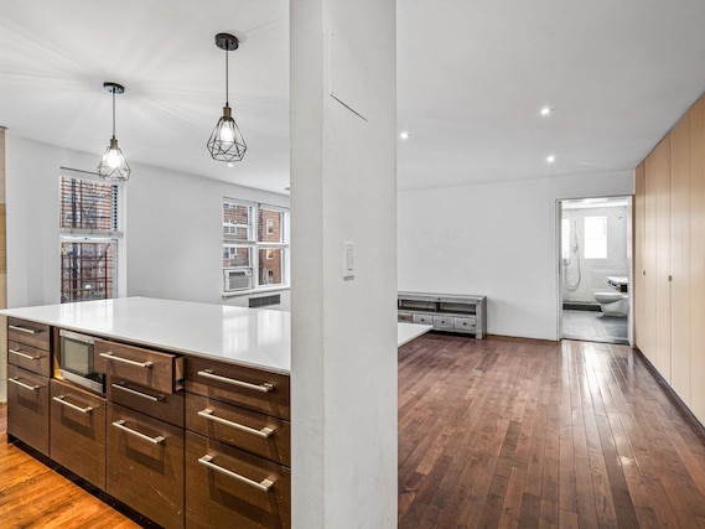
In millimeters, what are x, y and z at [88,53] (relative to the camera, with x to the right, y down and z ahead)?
(-1494, -1193, 2197)

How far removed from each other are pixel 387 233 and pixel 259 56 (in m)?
1.44

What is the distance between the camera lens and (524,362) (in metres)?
4.61

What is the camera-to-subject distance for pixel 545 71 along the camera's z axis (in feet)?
7.84

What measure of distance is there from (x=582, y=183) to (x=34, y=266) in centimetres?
670

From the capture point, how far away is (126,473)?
188 cm

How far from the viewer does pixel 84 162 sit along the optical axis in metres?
4.30

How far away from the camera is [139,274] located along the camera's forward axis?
4.77 m

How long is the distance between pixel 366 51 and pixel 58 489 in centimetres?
275

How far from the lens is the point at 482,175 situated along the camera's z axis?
18.0 ft

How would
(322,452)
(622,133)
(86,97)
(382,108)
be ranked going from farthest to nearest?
(622,133), (86,97), (382,108), (322,452)

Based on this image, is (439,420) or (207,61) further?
(439,420)

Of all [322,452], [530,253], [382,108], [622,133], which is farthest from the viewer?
[530,253]

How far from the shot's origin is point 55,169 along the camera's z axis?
13.2ft

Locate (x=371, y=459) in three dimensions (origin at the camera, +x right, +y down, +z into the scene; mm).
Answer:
(71, 738, 1453)

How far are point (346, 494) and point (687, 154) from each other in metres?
3.67

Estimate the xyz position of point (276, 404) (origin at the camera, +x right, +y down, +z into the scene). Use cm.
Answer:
(-28, 51, 140)

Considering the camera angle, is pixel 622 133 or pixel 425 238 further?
pixel 425 238

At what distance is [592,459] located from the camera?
2.42 metres

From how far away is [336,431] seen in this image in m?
1.21

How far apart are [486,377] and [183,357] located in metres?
3.31

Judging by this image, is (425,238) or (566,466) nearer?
(566,466)

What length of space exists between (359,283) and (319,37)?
2.55ft
